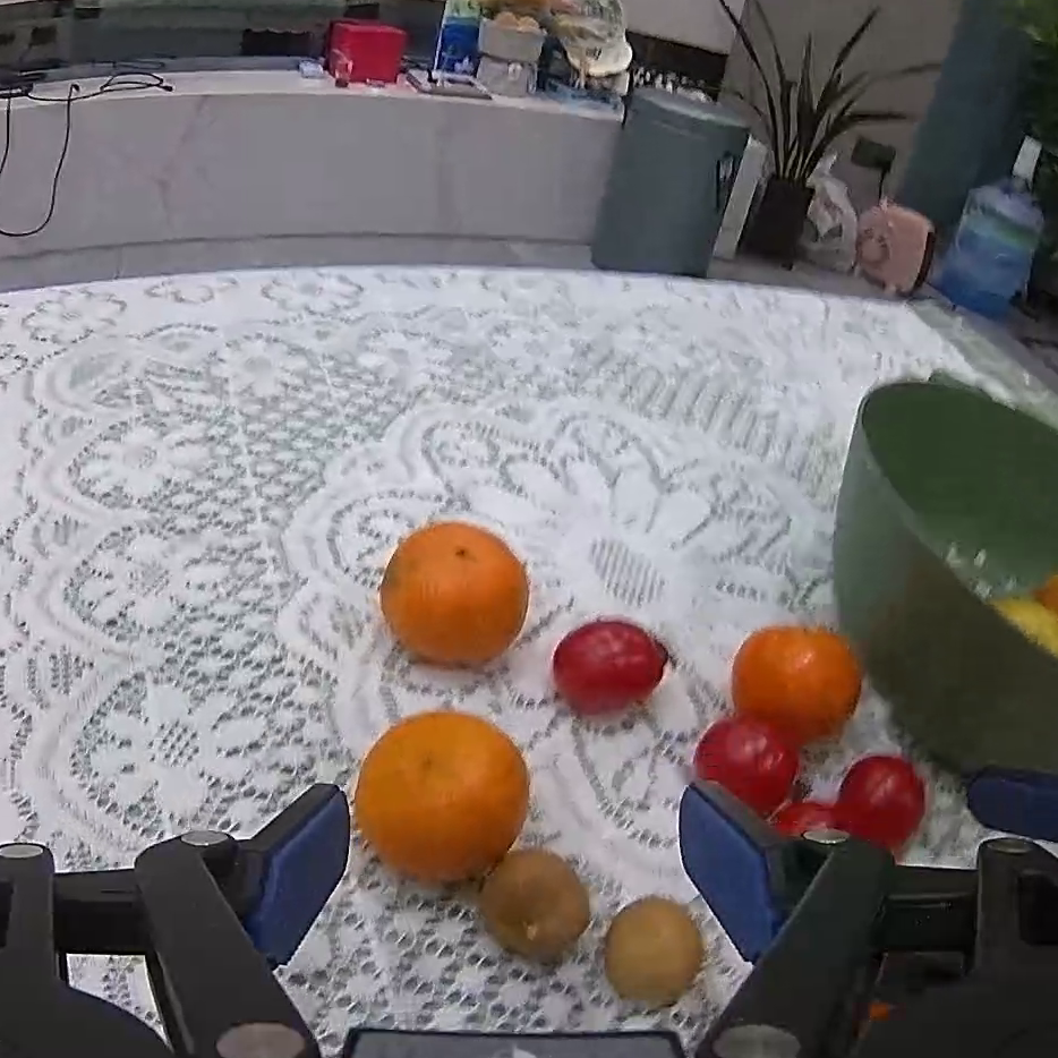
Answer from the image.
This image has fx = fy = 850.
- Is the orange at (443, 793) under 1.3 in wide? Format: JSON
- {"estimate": false}
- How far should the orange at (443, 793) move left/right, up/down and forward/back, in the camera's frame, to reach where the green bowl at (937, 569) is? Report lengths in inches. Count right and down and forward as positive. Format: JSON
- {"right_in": 5.8, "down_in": -2.2, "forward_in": 1.3}
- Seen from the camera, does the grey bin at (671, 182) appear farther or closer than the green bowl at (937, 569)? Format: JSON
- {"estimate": "farther"}
